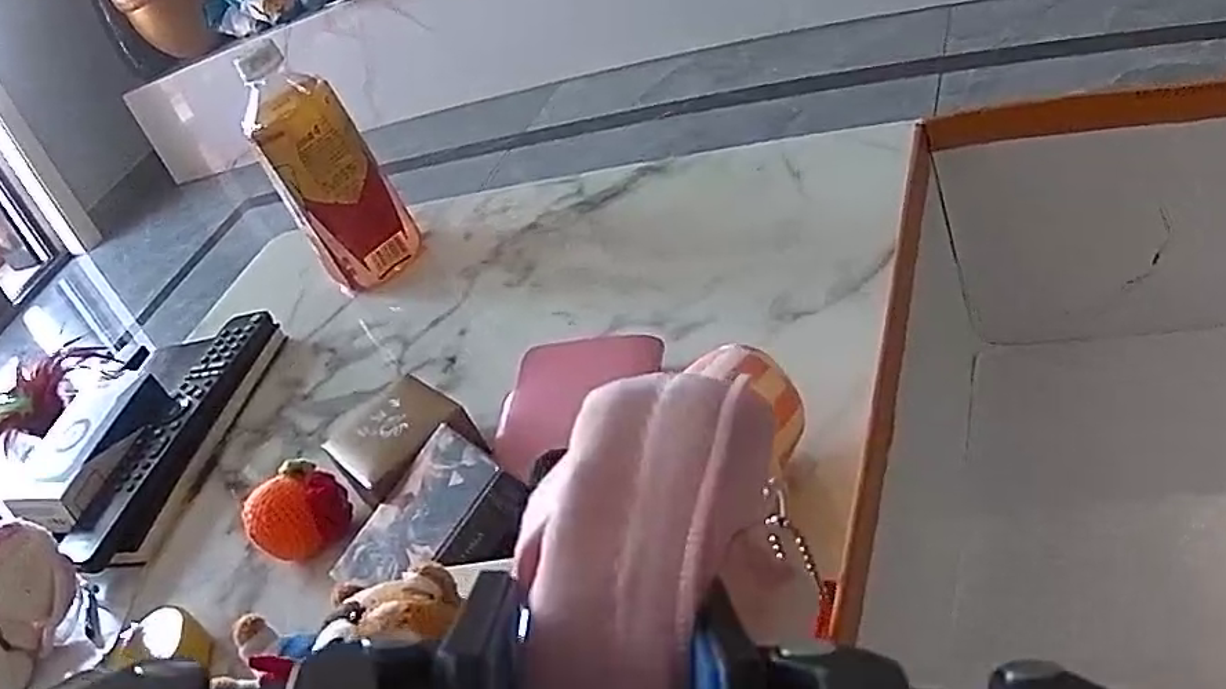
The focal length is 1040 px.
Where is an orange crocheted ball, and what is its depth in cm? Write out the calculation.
Position in the image: (294, 517)
Opposite edges: (268, 478), (323, 549)
Size in the image = sqrt((323 - 268)^2 + (549 - 478)^2) = 90 px
Real size: about 4.3 cm
Depth = focal length * real size / size in the image = 1040 * 4.3 / 90 = 49.7 cm
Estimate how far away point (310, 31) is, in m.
2.09
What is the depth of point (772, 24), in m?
1.74
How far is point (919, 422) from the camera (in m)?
0.30
